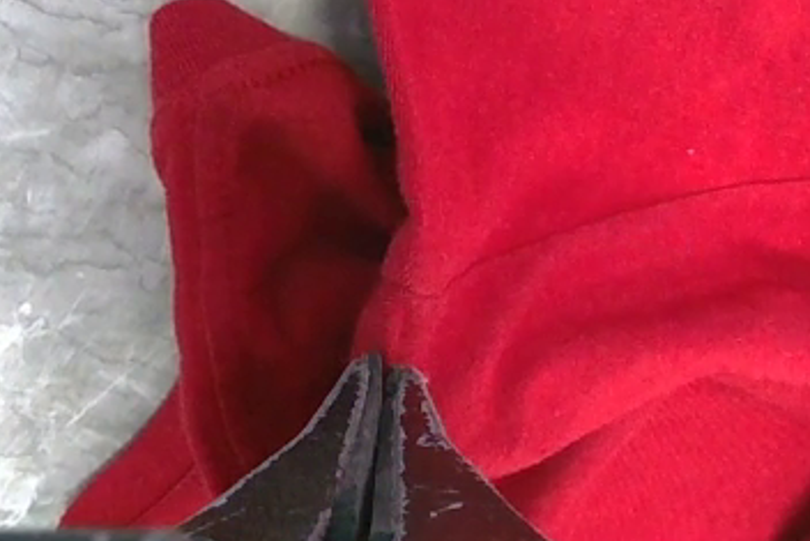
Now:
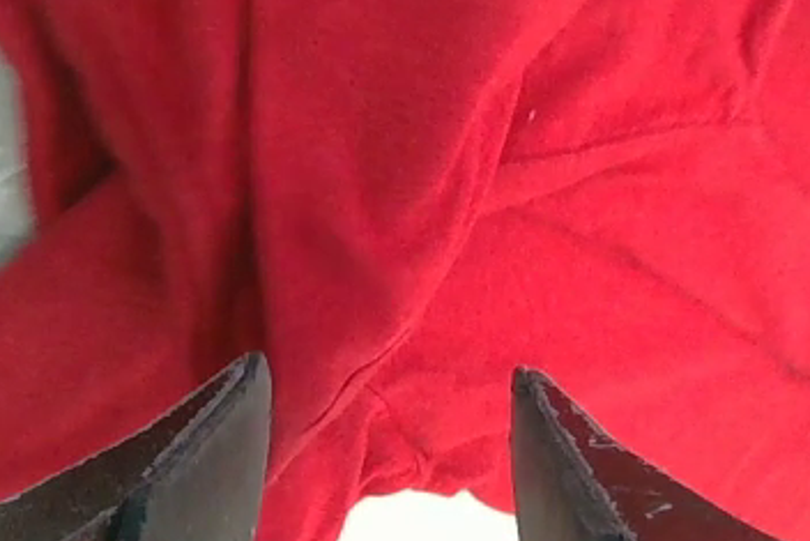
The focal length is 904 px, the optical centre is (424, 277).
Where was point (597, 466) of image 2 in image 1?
on the gripper
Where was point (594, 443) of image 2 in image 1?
on the gripper
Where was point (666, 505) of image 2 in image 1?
on the gripper
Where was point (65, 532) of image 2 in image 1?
on the gripper
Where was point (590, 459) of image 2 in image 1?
on the gripper
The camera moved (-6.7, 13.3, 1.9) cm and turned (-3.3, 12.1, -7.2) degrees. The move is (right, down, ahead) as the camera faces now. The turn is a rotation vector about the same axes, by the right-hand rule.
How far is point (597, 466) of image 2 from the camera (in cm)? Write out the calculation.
In image 1: it moves with the camera, so can't triangulate
Depth by eye ≈ 9.9 cm
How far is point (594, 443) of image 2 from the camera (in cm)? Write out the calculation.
In image 1: it moves with the camera, so can't triangulate
Depth by eye ≈ 10.7 cm
